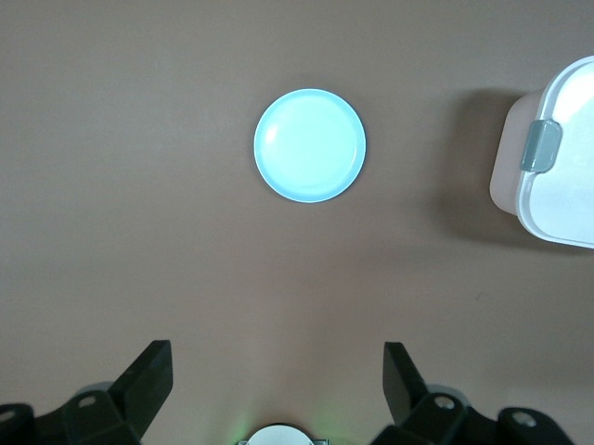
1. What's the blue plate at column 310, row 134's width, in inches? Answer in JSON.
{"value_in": 7.3}
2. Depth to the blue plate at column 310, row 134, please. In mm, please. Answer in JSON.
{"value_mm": 602}
